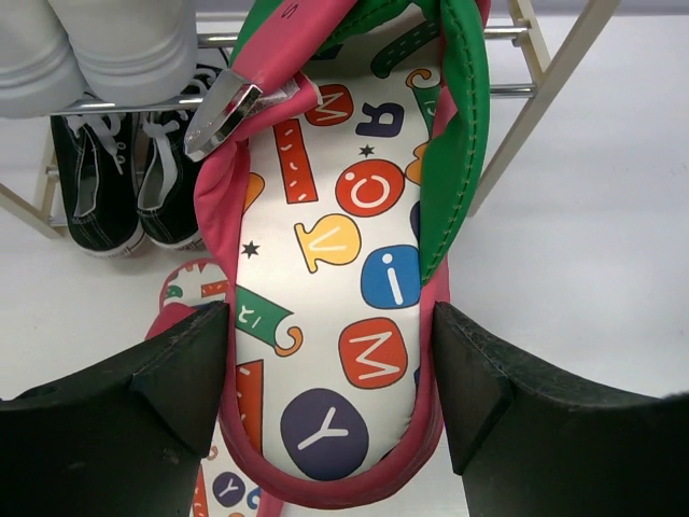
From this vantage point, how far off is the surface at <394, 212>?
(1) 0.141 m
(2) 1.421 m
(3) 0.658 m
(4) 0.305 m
1
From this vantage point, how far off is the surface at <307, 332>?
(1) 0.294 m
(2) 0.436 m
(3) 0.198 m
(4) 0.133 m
4
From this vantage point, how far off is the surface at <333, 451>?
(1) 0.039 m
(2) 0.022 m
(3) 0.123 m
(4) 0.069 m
3
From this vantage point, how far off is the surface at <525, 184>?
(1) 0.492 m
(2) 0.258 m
1
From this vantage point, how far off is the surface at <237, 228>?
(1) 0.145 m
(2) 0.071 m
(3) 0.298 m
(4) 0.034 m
1
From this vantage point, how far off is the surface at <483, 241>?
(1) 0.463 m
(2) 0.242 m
1
